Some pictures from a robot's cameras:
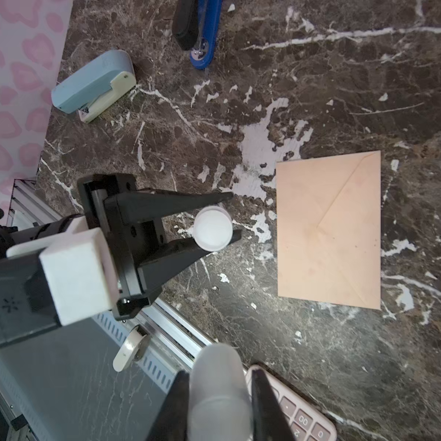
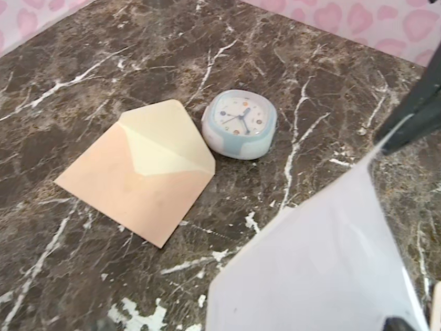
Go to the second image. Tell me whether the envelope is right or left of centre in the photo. left
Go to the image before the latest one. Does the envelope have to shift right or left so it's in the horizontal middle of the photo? left
